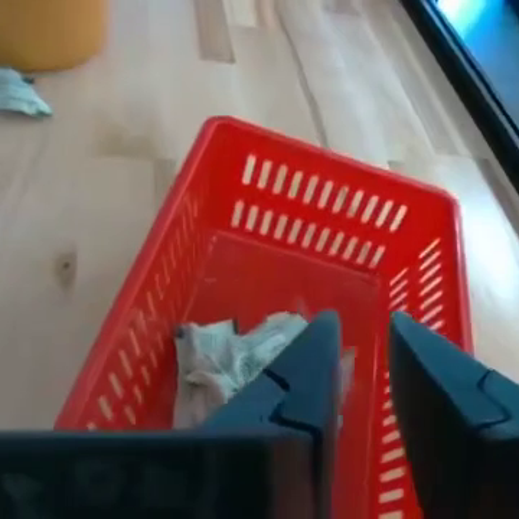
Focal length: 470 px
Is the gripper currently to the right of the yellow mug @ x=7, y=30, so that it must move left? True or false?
true
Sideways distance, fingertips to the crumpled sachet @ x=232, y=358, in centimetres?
4.6 cm left, approximately.
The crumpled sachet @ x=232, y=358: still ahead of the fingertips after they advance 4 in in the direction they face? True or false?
false
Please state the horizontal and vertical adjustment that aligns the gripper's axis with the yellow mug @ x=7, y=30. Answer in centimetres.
Move the gripper 17.7 cm left and 8.0 cm up.
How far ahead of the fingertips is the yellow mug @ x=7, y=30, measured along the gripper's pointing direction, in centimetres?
Around 17.1 cm forward.
